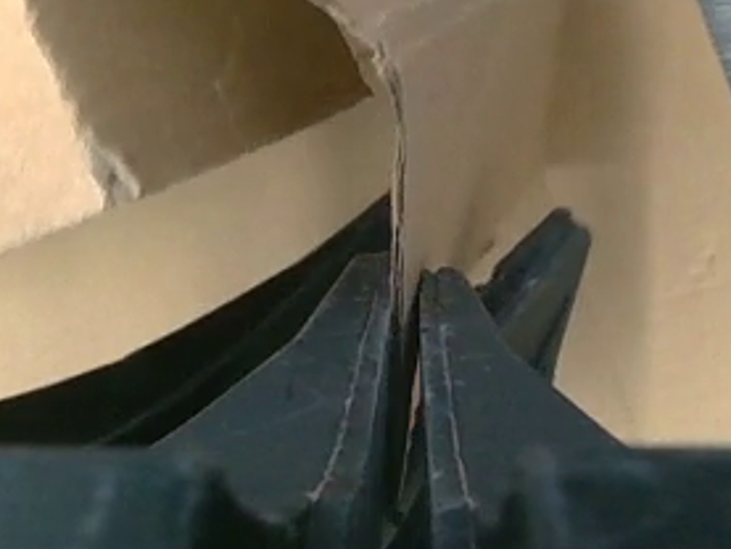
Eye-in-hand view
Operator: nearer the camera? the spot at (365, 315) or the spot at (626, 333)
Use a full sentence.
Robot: Between the spot at (365, 315) and the spot at (626, 333), the one closer to the camera is the spot at (365, 315).
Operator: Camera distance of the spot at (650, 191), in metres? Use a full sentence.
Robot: The spot at (650, 191) sits 0.275 meters from the camera.
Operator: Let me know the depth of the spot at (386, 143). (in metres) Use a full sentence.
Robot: In this image, the depth of the spot at (386, 143) is roughly 0.308 meters.
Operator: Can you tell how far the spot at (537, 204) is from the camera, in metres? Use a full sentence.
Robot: In this image, the depth of the spot at (537, 204) is roughly 0.280 meters.
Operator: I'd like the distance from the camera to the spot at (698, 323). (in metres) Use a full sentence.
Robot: The range from the camera to the spot at (698, 323) is 0.276 meters.
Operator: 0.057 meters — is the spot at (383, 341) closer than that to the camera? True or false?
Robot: False
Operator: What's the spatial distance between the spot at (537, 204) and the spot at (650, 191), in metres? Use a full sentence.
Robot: The actual distance between the spot at (537, 204) and the spot at (650, 191) is close to 0.031 meters.
